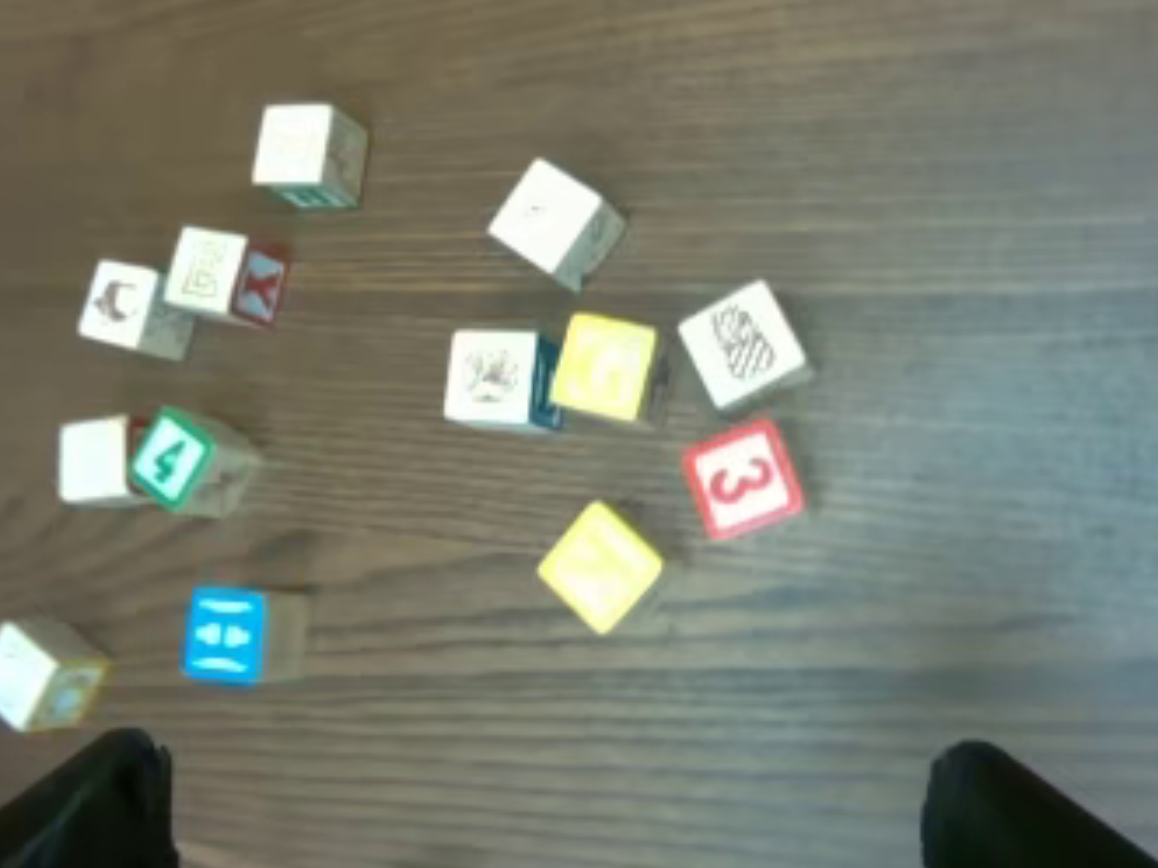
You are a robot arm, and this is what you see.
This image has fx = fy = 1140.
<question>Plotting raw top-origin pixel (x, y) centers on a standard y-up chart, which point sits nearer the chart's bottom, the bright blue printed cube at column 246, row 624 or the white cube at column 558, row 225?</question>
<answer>the white cube</answer>
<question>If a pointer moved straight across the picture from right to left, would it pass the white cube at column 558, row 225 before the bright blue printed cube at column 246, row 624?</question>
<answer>yes</answer>
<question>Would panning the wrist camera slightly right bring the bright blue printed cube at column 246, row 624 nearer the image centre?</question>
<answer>no</answer>
